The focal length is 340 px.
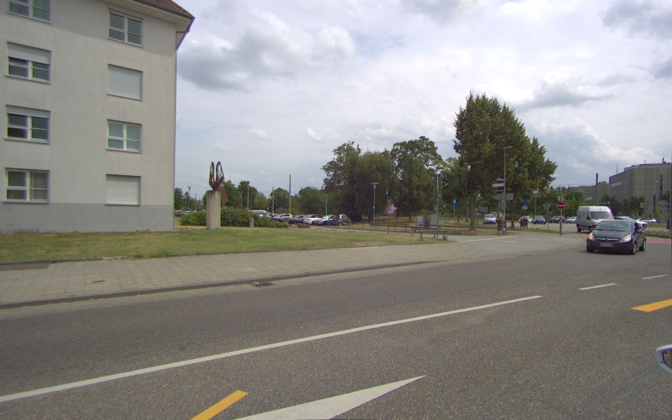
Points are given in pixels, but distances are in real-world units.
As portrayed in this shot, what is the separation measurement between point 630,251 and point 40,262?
2136cm

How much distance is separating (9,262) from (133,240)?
15.0ft

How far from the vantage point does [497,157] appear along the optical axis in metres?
29.8

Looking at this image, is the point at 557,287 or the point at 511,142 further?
the point at 511,142

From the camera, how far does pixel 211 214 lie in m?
22.5

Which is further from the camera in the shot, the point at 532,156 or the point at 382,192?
the point at 382,192

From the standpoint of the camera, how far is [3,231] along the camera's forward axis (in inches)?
594

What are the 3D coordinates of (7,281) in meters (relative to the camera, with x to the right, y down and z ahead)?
(-6.83, 1.36, 7.10)

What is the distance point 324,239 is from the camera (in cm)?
1619

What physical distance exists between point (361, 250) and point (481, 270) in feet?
15.6

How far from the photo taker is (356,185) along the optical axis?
50429mm

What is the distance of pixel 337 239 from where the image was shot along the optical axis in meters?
16.2

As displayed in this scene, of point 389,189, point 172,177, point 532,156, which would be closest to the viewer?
point 172,177

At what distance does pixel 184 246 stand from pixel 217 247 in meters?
1.10

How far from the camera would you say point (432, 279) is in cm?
837

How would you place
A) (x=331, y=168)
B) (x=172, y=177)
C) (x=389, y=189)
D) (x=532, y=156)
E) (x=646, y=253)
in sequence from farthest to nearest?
(x=331, y=168), (x=389, y=189), (x=532, y=156), (x=172, y=177), (x=646, y=253)

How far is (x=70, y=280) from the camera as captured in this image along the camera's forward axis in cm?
727

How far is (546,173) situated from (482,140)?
14.6 meters

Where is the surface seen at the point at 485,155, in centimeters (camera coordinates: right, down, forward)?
(1225, -461, 2880)

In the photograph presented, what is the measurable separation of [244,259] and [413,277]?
5274mm

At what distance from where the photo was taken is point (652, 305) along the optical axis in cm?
591

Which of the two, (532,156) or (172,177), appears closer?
(172,177)

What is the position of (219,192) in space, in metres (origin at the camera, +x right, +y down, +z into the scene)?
(-7.91, -1.30, 22.96)
